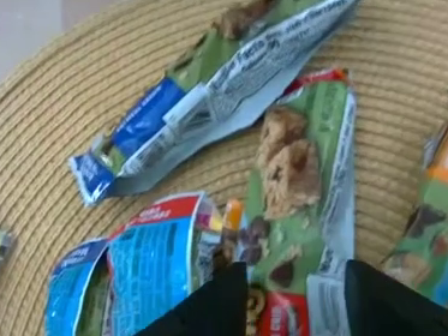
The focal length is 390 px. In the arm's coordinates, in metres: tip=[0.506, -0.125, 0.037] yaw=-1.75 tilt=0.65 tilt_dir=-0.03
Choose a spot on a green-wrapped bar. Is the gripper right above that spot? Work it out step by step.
Green-wrapped bar: at (297, 221)
Going straight down, the gripper lands at: (300, 283)
Gap right in the image ≈ -0.001 m
Gap up in the image ≈ 0.020 m
Image right, in the arm's axes = (cos(yaw), sin(yaw)) = (cos(-1.75), sin(-1.75)) = (-0.178, -0.984)
Image up, in the arm's axes = (-sin(yaw), cos(yaw)) = (0.984, -0.178)
Move = gap right × image right + gap up × image up = -0.001 × (-0.178, -0.984) + 0.020 × (0.984, -0.178) = (0.020, -0.003) m
New position = tip + move = (0.506, -0.125) + (0.020, -0.003) = (0.526, -0.128) m
Length of the move = √(0.020² + (-0.003)²) = 0.02022 m
Lined up (within 0.02 m)? 0.02022 ≥ 0.02, so no
